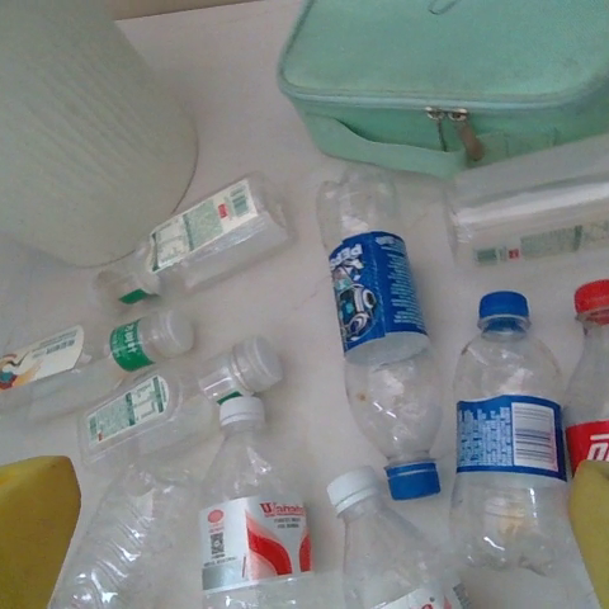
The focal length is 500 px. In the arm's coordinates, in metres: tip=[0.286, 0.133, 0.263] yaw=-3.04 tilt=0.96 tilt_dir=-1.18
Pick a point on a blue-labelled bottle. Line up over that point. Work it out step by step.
Blue-labelled bottle: pixel (372, 305)
Spot straight below the gripper: (468, 515)
Error right in the picture ≈ -0.044 m
Error up in the picture ≈ 0.126 m
Picture right, in the arm's axes = (cos(yaw), sin(yaw)) = (cos(-3.04), sin(-3.04)) = (-0.995, -0.101)
Picture up, in the arm's axes = (-sin(yaw), cos(yaw)) = (0.101, -0.995)
Move = error right * picture right + error up * picture up = -0.044 * (-0.995, -0.101) + 0.126 * (0.101, -0.995) = (0.057, -0.121) m
Goal = tip + move = (0.286, 0.133) + (0.057, -0.121) = (0.343, 0.012) m
Length of the move = sqrt(0.057^2 + (-0.121)^2) = 0.134 m
Lined up to begin with (within 0.02 m)? 0.134 >= 0.02, so no
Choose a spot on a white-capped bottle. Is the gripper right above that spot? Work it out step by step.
White-capped bottle: pixel (246, 508)
Spot straight below the gripper: (468, 515)
Error right in the picture ≈ -0.129 m
Error up in the picture ≈ 0.005 m
Picture right, in the arm's axes = (cos(yaw), sin(yaw)) = (cos(-3.04), sin(-3.04)) = (-0.995, -0.101)
Picture up, in the arm's axes = (-sin(yaw), cos(yaw)) = (0.101, -0.995)
Move = error right * picture right + error up * picture up = -0.129 * (-0.995, -0.101) + 0.005 * (0.101, -0.995) = (0.129, 0.008) m
Goal = tip + move = (0.286, 0.133) + (0.129, 0.008) = (0.415, 0.141) m
Length of the move = sqrt(0.129^2 + 0.008^2) = 0.129 m
Lined up (within 0.02 m)? 0.129 >= 0.02, so no
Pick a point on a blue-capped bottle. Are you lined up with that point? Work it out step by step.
Blue-capped bottle: pixel (506, 432)
Spot straight below the gripper: (468, 515)
Error right in the picture ≈ 0.025 m
Error up in the picture ≈ 0.041 m
Picture right, in the arm's axes = (cos(yaw), sin(yaw)) = (cos(-3.04), sin(-3.04)) = (-0.995, -0.101)
Picture up, in the arm's axes = (-sin(yaw), cos(yaw)) = (0.101, -0.995)
Move = error right * picture right + error up * picture up = 0.025 * (-0.995, -0.101) + 0.041 * (0.101, -0.995) = (-0.021, -0.043) m
Goal = tip + move = (0.286, 0.133) + (-0.021, -0.043) = (0.265, 0.090) m
Length of the move = sqrt((-0.021)^2 + (-0.043)^2) = 0.048 m
Lined up (within 0.02 m)? 0.048 >= 0.02, so no
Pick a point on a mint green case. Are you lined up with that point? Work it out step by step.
Mint green case: pixel (472, 64)
Spot straight below the gripper: (468, 515)
Error right in the picture ≈ 0.041 m
Error up in the picture ≈ 0.273 m
Picture right, in the arm's axes = (cos(yaw), sin(yaw)) = (cos(-3.04), sin(-3.04)) = (-0.995, -0.101)
Picture up, in the arm's axes = (-sin(yaw), cos(yaw)) = (0.101, -0.995)
Move = error right * picture right + error up * picture up = 0.041 * (-0.995, -0.101) + 0.273 * (0.101, -0.995) = (-0.013, -0.276) m
Goal = tip + move = (0.286, 0.133) + (-0.013, -0.276) = (0.273, -0.143) m
Length of the move = sqrt((-0.013)^2 + (-0.276)^2) = 0.276 m
Lined up (within 0.02 m)? 0.276 >= 0.02, so no
